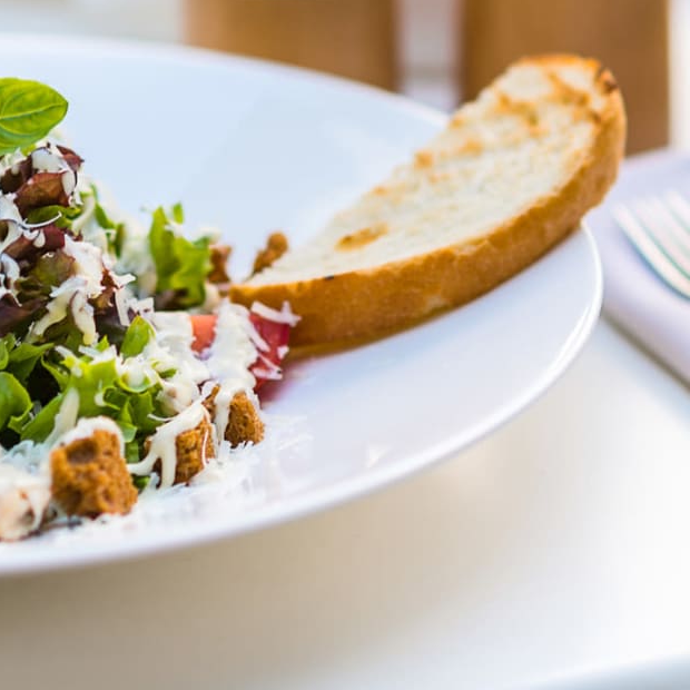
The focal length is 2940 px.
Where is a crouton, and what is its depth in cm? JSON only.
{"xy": [92, 476], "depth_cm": 54.8}
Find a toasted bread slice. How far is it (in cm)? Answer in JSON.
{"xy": [457, 207], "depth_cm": 66.2}
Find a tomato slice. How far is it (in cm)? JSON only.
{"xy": [263, 342], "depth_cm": 62.3}
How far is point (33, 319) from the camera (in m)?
0.59
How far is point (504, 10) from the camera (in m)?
0.80
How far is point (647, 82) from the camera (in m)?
0.81
